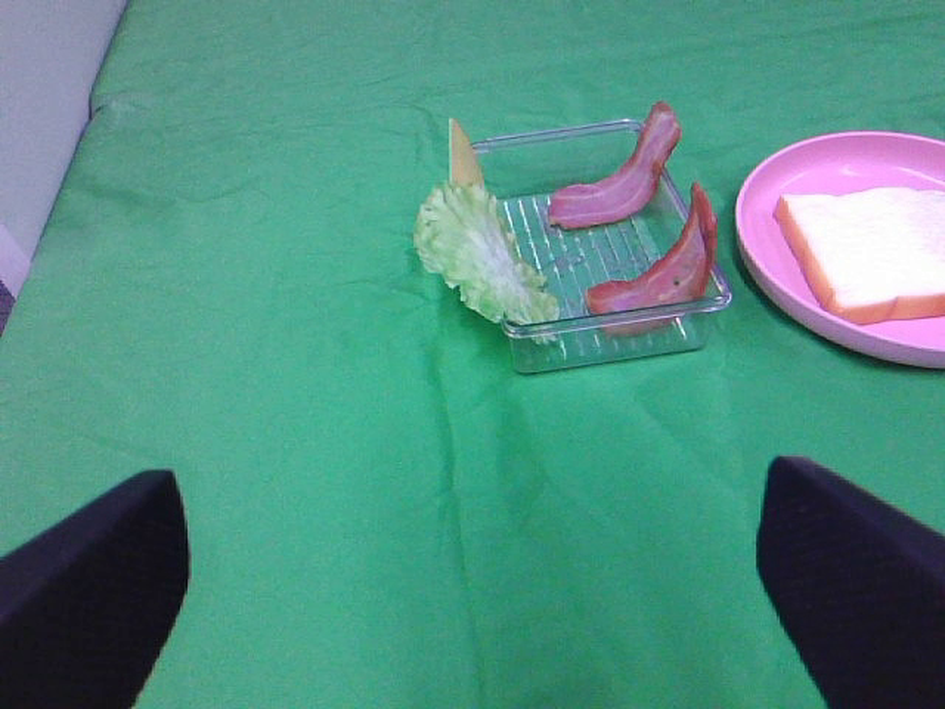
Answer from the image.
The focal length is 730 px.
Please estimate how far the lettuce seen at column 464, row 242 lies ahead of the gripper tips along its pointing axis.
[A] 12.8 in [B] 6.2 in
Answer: A
